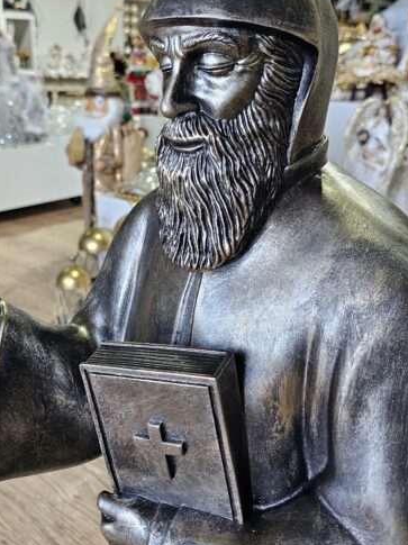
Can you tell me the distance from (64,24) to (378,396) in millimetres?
7466

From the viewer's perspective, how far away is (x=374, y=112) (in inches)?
83.0

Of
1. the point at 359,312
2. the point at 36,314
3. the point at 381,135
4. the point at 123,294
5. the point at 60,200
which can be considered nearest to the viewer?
the point at 359,312

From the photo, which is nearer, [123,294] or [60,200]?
[123,294]

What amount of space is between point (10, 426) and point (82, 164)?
7.29 feet

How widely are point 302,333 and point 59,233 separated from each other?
352 centimetres

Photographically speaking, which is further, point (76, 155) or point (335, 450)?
point (76, 155)

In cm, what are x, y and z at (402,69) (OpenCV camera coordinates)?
(71, -73, 228)

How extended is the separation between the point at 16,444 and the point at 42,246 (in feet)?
9.91

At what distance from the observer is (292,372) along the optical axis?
0.59 meters

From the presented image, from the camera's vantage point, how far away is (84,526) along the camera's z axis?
5.12ft

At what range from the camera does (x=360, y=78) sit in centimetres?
239

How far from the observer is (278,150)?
595 millimetres

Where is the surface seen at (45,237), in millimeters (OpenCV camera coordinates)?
(-968, -211, 3845)

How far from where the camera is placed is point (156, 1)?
0.58 m

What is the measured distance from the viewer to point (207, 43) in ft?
1.81

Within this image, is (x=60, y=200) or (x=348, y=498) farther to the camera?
(x=60, y=200)

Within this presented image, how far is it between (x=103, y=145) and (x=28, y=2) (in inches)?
171

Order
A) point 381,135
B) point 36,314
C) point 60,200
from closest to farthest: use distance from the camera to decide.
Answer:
point 381,135
point 36,314
point 60,200

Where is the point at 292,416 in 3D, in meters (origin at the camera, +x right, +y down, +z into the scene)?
(0.08, 0.13, 0.60)

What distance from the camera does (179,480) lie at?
23.8 inches

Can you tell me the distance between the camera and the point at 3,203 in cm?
429

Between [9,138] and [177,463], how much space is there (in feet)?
14.0
